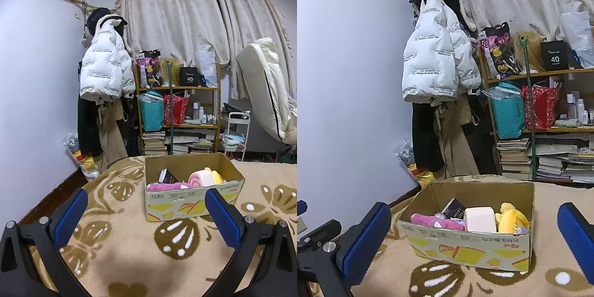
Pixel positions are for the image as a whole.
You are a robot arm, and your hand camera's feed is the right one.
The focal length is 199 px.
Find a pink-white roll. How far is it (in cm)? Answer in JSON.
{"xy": [481, 219], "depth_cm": 33.3}
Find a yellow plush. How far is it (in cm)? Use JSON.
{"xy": [512, 217], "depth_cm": 34.5}
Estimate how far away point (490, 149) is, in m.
1.35
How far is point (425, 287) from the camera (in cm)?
30.0
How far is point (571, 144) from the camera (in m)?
1.10
